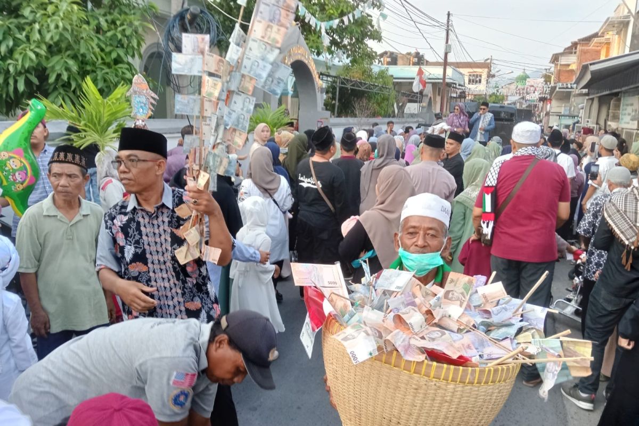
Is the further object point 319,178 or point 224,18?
point 224,18

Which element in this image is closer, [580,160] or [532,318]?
[532,318]

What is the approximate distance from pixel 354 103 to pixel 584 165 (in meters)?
12.0

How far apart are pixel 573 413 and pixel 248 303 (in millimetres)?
2769

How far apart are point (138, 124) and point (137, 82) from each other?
33cm

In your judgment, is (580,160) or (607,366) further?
(580,160)

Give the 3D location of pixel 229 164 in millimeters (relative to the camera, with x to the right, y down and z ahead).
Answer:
(-409, -218, 2164)

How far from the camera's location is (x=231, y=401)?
8.19 ft

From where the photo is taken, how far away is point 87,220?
3004mm

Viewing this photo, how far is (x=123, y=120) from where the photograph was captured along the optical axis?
4.24m

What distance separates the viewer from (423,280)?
241cm

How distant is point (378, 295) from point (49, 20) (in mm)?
5997

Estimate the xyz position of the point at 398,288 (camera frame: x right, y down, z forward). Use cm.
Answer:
(26, 25, 159)

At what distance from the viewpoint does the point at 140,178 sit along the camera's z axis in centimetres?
235

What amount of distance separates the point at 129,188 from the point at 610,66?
10.4 metres

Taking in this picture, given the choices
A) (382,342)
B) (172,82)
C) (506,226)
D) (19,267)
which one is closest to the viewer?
(382,342)

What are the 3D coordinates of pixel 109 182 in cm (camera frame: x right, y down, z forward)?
(-168, -24, 383)

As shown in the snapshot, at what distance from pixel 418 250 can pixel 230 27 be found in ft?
38.2

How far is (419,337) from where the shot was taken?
1424 mm

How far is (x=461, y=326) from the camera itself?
61.9 inches

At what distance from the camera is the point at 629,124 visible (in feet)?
46.1

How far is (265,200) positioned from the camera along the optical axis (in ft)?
16.7

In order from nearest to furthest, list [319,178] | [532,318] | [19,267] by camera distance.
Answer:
1. [532,318]
2. [19,267]
3. [319,178]
